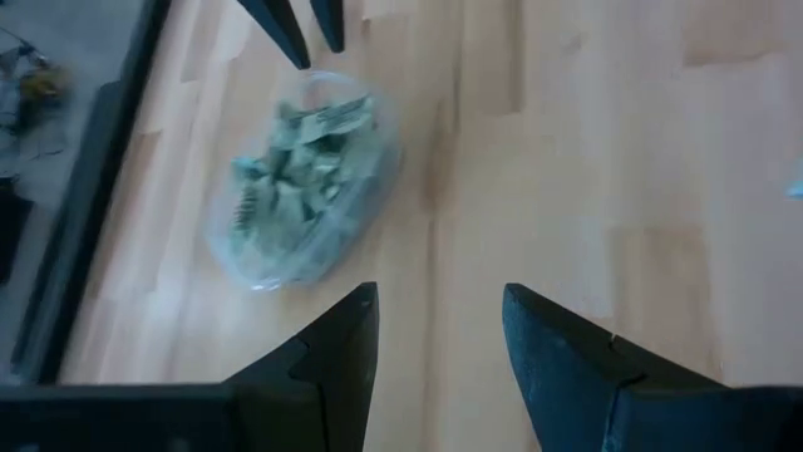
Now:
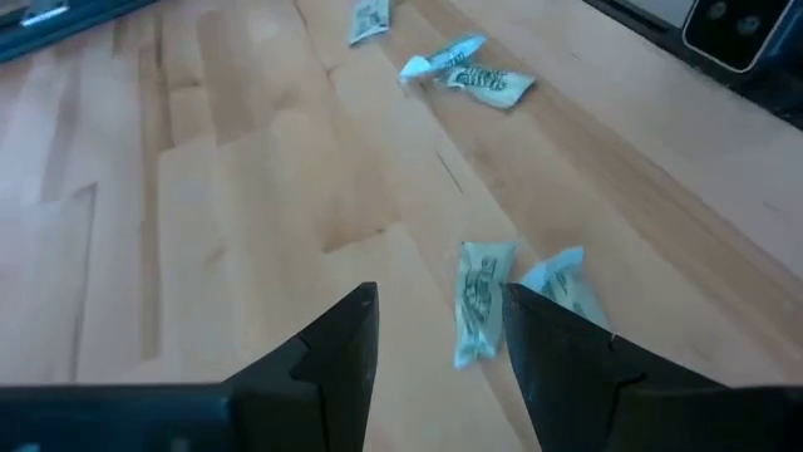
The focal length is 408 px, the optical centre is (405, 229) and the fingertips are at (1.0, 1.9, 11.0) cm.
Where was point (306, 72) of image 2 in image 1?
out of view
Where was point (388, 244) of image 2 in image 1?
[761, 74]
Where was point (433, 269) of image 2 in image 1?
out of view
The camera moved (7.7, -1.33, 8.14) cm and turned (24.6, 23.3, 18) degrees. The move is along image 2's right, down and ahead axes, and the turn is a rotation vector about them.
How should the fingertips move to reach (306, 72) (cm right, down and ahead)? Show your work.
Match in image 1: out of view, so can't triangulate
Depth by eye ≈ 30.2 cm
Right of the camera = (x - centre x) * depth / focal length = (306 - 405) * 30.2 / 408 = -7.3 cm
Down from the camera = (y - centre y) * depth / focal length = (72 - 229) * 30.2 / 408 = -11.6 cm
Offset = (right, down, depth) - fingertips = (-7.3, -11.6, 30.2) - (1.0, 1.9, 11.0) = (-8.3, -13.5, 19.2) cm
Would closing now pinch that exact spot? no
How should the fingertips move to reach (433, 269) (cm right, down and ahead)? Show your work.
Match in image 1: out of view, so can't triangulate
Depth by eye ≈ 18.6 cm
Right of the camera = (x - centre x) * depth / focal length = (433 - 405) * 18.6 / 408 = 1.3 cm
Down from the camera = (y - centre y) * depth / focal length = (269 - 229) * 18.6 / 408 = 1.8 cm
Offset = (right, down, depth) - fingertips = (1.3, 1.8, 18.6) - (1.0, 1.9, 11.0) = (0.3, -0.1, 7.6) cm
Would closing now pinch that exact spot? no
